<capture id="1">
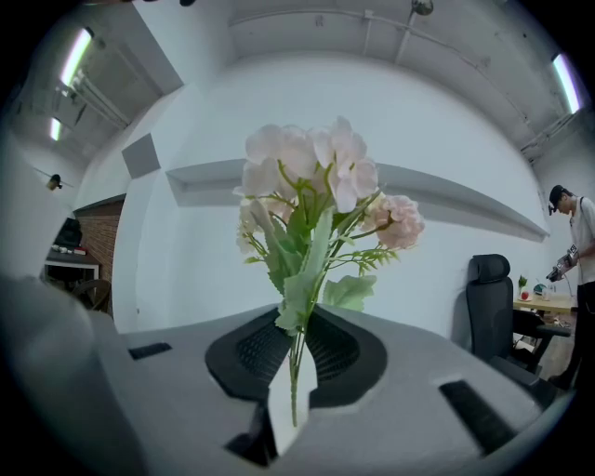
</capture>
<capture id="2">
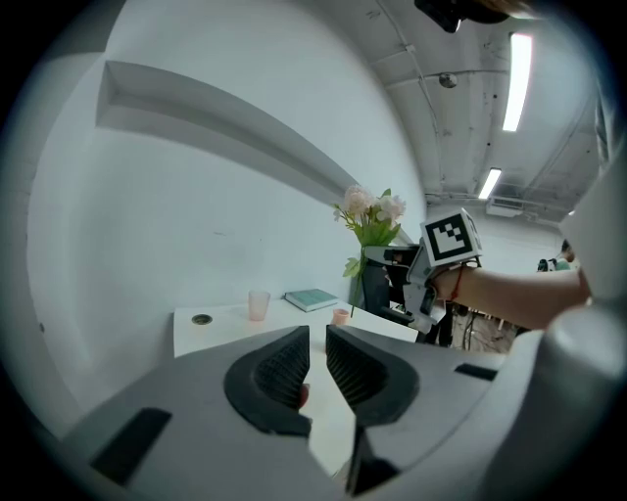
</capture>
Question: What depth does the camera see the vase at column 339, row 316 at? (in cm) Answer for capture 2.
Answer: It's roughly 38 centimeters from the lens.

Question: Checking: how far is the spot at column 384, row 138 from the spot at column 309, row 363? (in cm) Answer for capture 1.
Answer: It's about 93 centimeters.

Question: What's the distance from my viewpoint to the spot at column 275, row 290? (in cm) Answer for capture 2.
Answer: Roughly 71 centimeters from the viewpoint.

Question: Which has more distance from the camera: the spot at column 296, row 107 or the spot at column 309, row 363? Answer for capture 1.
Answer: That would be the spot at column 296, row 107.

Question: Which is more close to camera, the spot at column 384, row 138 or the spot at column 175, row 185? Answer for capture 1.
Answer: The closer one is the spot at column 384, row 138.

